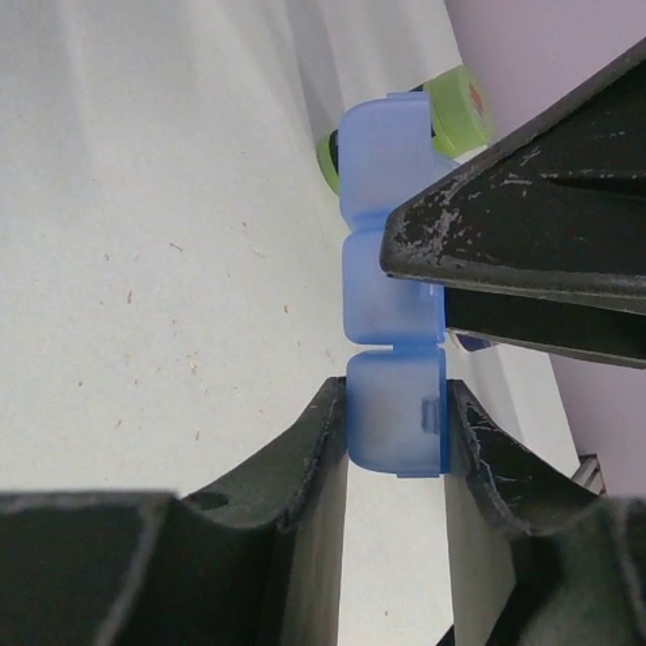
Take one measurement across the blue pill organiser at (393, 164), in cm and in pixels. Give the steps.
Real size: about 8.2 cm
Edge pixels: (394, 95), (405, 476)
Size in pixels = sqrt((405 - 394)^2 + (476 - 95)^2) = 381 px
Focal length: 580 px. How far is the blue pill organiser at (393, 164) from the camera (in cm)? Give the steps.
Distance from the camera = focal length * real size / size in pixels = 580 * 8.2 / 381 = 12.5 cm
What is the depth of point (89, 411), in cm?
20.2
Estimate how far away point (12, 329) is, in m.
0.19
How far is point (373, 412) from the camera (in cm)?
12.3
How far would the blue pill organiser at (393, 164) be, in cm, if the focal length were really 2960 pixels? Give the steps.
Distance from the camera = focal length * real size / size in pixels = 2960 * 8.2 / 381 = 63.7 cm
